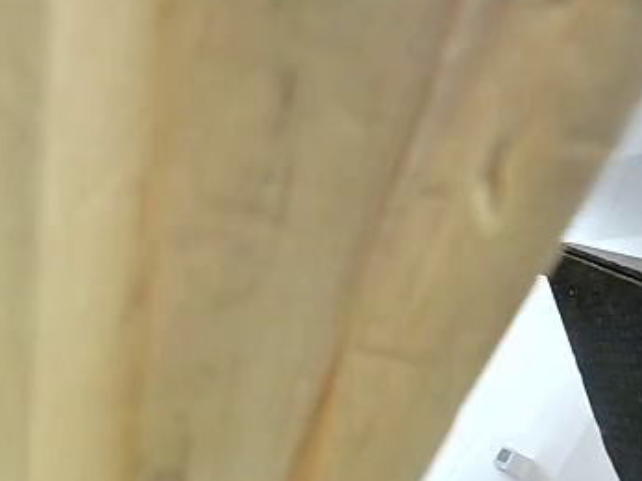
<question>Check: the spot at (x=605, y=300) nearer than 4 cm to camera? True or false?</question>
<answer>false</answer>
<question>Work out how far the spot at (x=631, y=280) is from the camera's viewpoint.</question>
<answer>about 7.6 cm</answer>
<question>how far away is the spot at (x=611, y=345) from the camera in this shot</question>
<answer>about 8.0 cm</answer>
